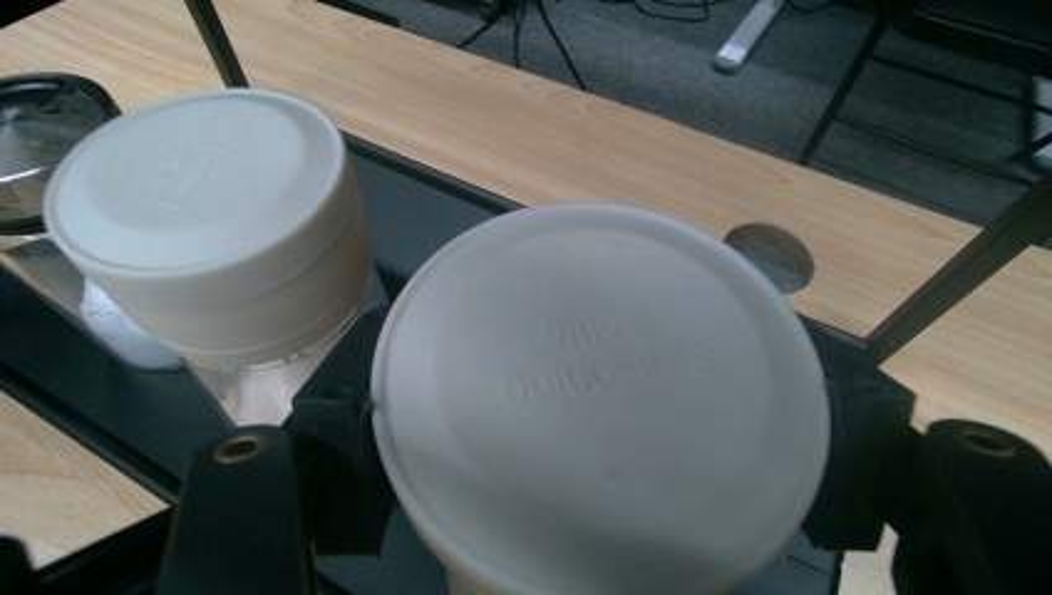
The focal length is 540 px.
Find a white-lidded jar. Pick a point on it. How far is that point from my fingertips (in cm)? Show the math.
Where the fingertips would meet: at (568, 329), depth ≈ 11.2 cm
White-lidded jar: at (601, 397), depth ≈ 7.2 cm
Forward = object depth - fingertip depth = 7.2 - 11.2 = -4.0 cm
Right of the fingertips ≈ 0.1 cm
Down from the fingertips ≈ 0.7 cm
Straight-line distance = √(forward² + right² + down²) = √((-4.0)² + 0.1² + 0.7²) = 4.1 cm
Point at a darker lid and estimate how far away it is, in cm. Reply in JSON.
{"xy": [38, 122], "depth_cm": 16.1}
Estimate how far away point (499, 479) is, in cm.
6.6
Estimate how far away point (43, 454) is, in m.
0.222
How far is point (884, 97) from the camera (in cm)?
146.4
